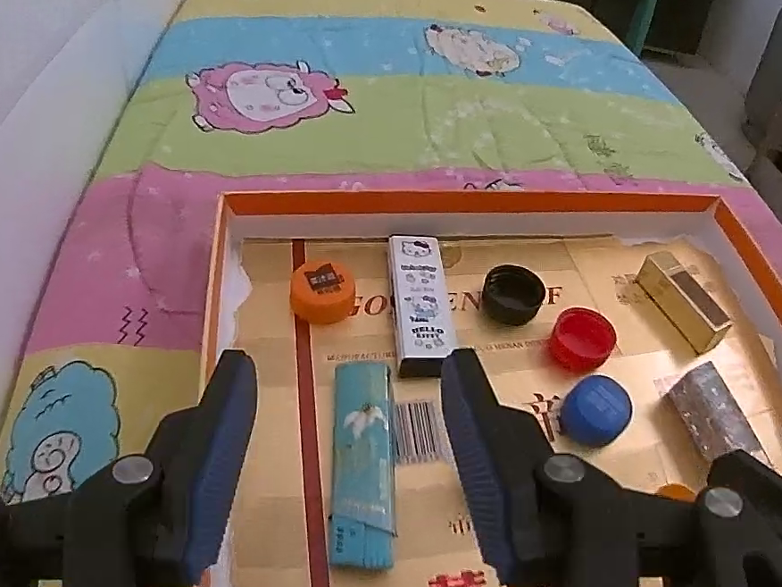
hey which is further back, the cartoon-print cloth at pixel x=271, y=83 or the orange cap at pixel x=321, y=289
The cartoon-print cloth, by depth.
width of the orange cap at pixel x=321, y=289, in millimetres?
29 mm wide.
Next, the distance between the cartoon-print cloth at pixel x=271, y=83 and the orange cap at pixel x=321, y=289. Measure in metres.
The distance is about 0.220 m.
